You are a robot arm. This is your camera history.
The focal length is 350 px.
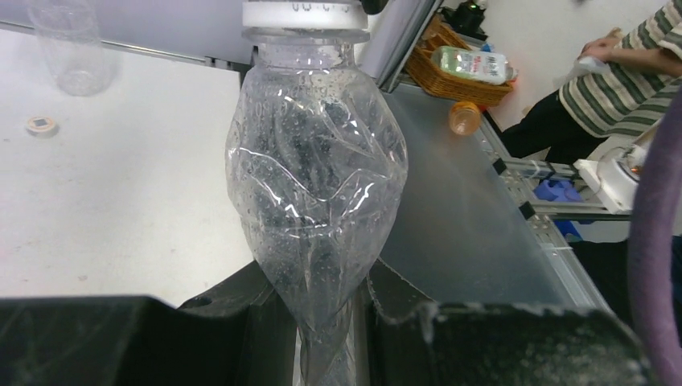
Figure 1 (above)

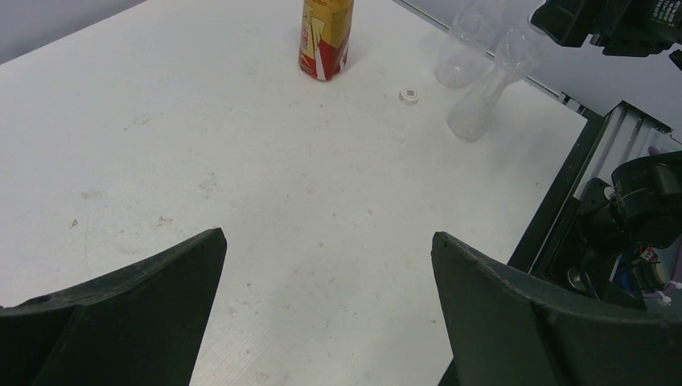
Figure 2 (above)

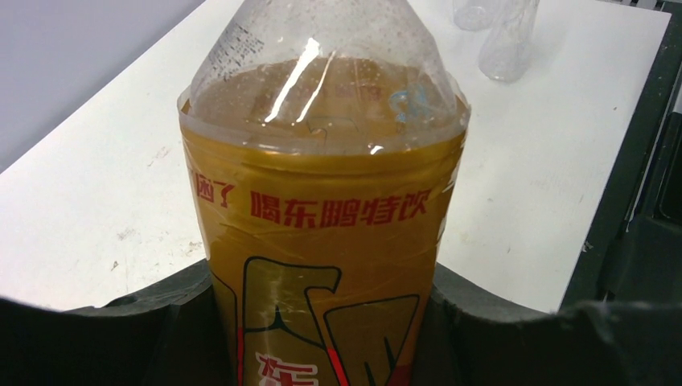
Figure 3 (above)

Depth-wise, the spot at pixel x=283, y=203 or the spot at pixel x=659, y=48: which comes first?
The spot at pixel x=283, y=203
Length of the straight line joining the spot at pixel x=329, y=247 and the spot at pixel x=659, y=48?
0.586m
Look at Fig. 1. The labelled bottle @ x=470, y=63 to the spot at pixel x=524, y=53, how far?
1.834m
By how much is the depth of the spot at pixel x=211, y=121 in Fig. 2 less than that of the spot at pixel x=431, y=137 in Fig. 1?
0.269m
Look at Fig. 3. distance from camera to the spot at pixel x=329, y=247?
0.066m
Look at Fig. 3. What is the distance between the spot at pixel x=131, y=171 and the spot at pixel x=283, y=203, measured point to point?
0.488m
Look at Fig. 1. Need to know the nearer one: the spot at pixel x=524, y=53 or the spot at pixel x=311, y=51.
The spot at pixel x=311, y=51
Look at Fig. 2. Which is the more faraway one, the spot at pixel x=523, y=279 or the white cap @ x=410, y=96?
The white cap @ x=410, y=96
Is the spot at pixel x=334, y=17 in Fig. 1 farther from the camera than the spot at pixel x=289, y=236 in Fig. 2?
No
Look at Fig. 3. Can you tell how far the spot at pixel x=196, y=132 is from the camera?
0.063m
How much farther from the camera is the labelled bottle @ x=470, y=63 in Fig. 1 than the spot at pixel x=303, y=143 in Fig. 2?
0.344m
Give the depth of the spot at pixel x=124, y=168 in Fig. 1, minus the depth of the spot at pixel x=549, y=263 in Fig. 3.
0.114m
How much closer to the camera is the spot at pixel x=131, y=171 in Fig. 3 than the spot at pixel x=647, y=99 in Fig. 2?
0.124m
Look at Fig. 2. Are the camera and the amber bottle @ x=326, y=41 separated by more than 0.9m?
No
